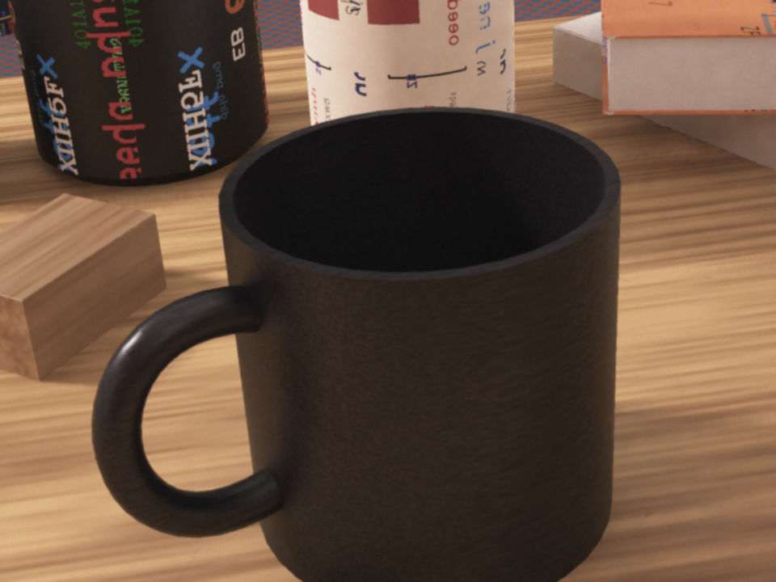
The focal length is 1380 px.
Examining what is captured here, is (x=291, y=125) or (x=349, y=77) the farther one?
(x=291, y=125)

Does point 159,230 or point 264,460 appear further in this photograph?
point 159,230

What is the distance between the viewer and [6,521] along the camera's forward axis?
33.3 centimetres

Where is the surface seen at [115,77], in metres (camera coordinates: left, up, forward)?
(0.093, 0.073, 0.471)

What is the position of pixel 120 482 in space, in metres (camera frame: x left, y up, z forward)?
(0.054, -0.039, 0.277)

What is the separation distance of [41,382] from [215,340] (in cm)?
5.0

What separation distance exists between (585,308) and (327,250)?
8.2 cm

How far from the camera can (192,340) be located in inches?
10.70

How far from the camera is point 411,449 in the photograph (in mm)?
275

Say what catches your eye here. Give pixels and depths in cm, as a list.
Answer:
- mug (402, 367): 26.5 cm

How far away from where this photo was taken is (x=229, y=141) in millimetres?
498

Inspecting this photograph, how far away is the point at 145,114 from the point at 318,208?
0.552 ft

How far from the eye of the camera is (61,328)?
390 millimetres

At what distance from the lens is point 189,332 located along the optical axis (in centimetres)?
27.0

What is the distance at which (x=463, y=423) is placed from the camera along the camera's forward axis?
27.2cm

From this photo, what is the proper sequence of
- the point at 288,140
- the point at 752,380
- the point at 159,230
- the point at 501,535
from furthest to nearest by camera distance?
the point at 159,230 → the point at 752,380 → the point at 288,140 → the point at 501,535

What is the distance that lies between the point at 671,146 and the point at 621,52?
0.057 meters

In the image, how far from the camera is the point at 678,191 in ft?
1.539
